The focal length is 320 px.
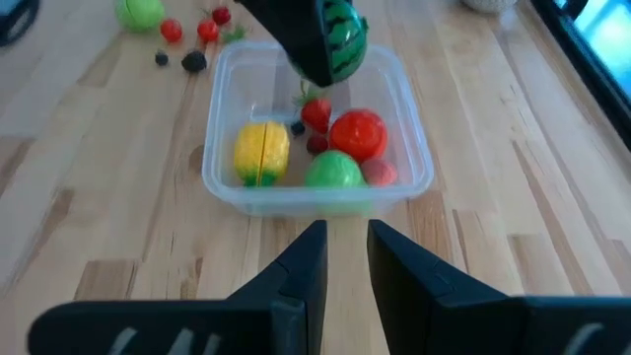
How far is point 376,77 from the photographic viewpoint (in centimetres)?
34.2

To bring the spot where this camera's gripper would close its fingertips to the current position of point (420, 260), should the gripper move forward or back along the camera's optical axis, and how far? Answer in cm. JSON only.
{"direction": "back", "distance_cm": 3.5}

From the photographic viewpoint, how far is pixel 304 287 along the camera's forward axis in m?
0.063

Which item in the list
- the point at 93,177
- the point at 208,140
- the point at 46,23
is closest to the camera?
the point at 208,140

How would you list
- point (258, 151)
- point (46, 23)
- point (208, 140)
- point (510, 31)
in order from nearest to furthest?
point (208, 140) < point (258, 151) < point (46, 23) < point (510, 31)

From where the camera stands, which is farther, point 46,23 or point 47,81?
point 46,23

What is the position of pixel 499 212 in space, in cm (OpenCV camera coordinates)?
(17.6, 3.1, 31.2)

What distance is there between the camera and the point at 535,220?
1.018ft

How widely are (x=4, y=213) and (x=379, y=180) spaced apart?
0.314 metres

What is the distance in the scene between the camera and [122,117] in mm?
331

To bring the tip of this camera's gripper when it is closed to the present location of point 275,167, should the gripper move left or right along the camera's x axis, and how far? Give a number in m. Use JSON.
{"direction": "left", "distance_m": 0.047}

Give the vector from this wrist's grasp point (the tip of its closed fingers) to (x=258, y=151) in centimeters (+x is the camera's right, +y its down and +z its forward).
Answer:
(-6.0, -4.3, 16.1)

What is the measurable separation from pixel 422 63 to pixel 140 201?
0.374 meters

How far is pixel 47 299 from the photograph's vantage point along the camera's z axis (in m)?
0.235

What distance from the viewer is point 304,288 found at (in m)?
0.063

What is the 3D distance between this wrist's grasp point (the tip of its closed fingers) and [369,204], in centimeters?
15.4

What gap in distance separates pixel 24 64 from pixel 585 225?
0.621 metres

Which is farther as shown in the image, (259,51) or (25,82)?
(25,82)

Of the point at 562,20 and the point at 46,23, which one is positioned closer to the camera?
the point at 46,23

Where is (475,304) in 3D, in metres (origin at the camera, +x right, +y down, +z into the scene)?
(0.022, 0.017, 0.045)

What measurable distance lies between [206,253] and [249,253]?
0.035m

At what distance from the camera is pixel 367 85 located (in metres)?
0.351

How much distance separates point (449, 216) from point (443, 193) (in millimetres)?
25

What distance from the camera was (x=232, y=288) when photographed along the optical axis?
25.1 cm

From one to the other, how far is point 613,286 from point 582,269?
0.026m

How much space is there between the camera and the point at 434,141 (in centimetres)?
35.5

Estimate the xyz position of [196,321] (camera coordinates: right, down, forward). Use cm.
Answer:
(-1.4, 1.6, 3.6)
